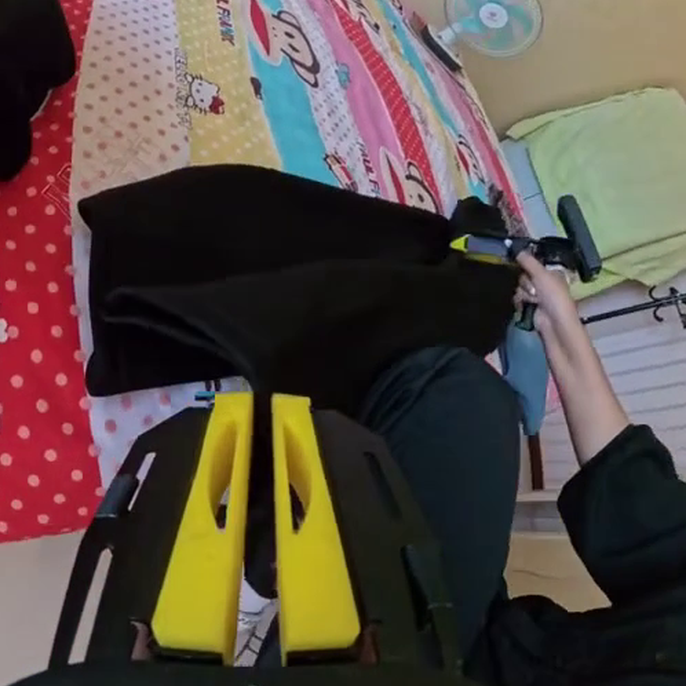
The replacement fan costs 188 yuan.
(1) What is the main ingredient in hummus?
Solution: Chickpeas
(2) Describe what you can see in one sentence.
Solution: A person holding a handheld gripper is beside a bed with colourful cartoon-print bedding, where a black garment is laid out, with a fan and a folded green cloth in the background.
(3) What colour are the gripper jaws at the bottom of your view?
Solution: The gripper jaws are yellow.
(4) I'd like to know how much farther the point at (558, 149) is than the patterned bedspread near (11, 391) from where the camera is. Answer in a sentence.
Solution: The distance from the camera to the point at (558, 149) exceeds that to the patterned bedspread near (11, 391) by 1715 millimetres.
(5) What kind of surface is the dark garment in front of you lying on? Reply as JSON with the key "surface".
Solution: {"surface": "bed"}
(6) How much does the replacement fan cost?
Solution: The replacement fan costs 188 yuan.
